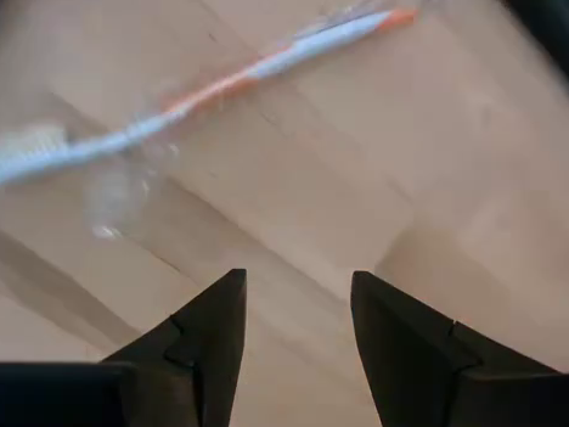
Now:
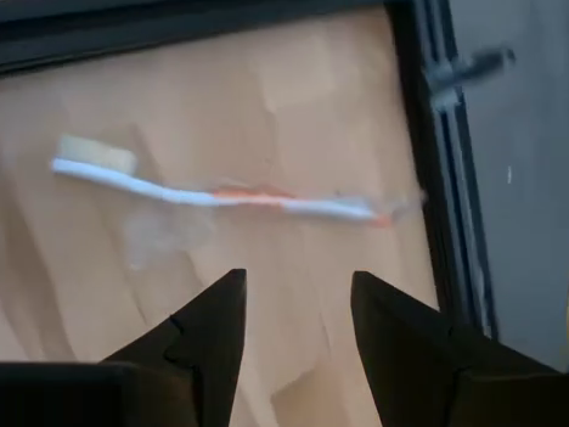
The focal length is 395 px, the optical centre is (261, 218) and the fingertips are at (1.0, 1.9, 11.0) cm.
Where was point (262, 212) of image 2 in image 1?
[228, 98]
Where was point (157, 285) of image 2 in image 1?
[168, 232]
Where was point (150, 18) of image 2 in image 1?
out of view
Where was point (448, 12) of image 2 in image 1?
out of view
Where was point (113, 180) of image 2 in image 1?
[49, 162]
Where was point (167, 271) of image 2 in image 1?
[166, 214]
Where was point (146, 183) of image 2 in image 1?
[84, 145]
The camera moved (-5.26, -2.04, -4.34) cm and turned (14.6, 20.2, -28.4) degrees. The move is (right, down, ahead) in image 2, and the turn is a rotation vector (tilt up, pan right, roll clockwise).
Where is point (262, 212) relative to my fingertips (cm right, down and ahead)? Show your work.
Same point in image 1: (228, 98)
Lens distortion: small
With the camera's turn undone = (228, 98) rotated by (-14.6, -20.2, 28.4) degrees = (128, 159)
Parallax in x = 128 − 262 = -134 px
Pixels from centre = 128 − 261 = -133 px
Depth = (focal length × move right − pixels from centre × move ahead) / parallax = (395 × (-5.26) − (-133) × (-4.34)) / (-134) = (-2077.7 − 577.22) / (-134) = -2654.92 / (-134) = 19.8 cm
Right of the camera = (x − centre x) × depth / focal length = (262 − 261) × 19.8 / 395 = 0.1 cm
Down from the camera = (y − centre y) × depth / focal length = (212 − 218) × 19.8 / 395 = -0.3 cm
From the fingertips = (right, down, depth) − fingertips = (0.1, -0.3, 19.8) − (1.0, 1.9, 11.0) = (-0.9, -2.2, 8.8) cm
Between the fingers? no
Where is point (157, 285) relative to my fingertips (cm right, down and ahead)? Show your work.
Same point in image 1: (168, 232)
Lens distortion: small
With the camera's turn undone = (168, 232) rotated by (-14.6, -20.2, 28.4) degrees = (-21, 248)
Parallax in x = -21 − 157 = -178 px
Pixels from centre = -21 − 261 = -282 px
Depth = (focal length × move right − pixels from centre × move ahead) / parallax = (395 × (-5.26) − (-282) × (-4.34)) / (-178) = (-2077.7 − 1223.88) / (-178) = -3301.58 / (-178) = 18.5 cm
Right of the camera = (x − centre x) × depth / focal length = (157 − 261) × 18.5 / 395 = -4.9 cm
Down from the camera = (y − centre y) × depth / focal length = (285 − 218) × 18.5 / 395 = 3.1 cm
From the fingertips = (right, down, depth) − fingertips = (-4.9, 3.1, 18.5) − (1.0, 1.9, 11.0) = (-5.9, 1.2, 7.5) cm
Between the fingers? no
